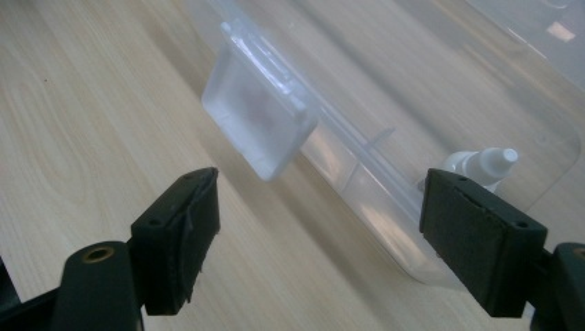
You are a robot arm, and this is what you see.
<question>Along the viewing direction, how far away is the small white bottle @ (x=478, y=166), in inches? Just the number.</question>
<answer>5.7</answer>
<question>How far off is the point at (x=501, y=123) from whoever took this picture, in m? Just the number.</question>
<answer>0.232</answer>
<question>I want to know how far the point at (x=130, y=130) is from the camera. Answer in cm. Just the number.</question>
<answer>23.6</answer>
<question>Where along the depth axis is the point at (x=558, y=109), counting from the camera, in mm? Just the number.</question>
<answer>235</answer>
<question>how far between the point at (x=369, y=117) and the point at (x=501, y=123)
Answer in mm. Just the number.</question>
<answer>103</answer>
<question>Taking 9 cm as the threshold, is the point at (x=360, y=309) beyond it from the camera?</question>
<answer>yes</answer>
